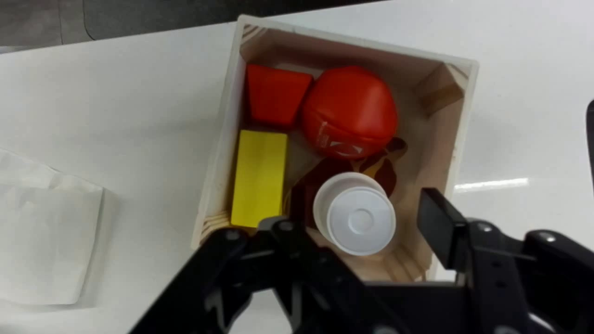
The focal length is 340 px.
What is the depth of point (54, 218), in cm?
23.9
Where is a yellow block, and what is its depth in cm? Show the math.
Pixel: (260, 179)
Edge pixels: (255, 227), (263, 131)
Size in pixels = √((263 - 255)² + (227 - 131)²) = 96 px
Physical size ≈ 6.0 cm
Depth = focal length × physical size / size in pixels = 340 × 6.0 / 96 = 21.2 cm
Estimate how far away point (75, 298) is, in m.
0.242
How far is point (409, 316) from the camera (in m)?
0.084
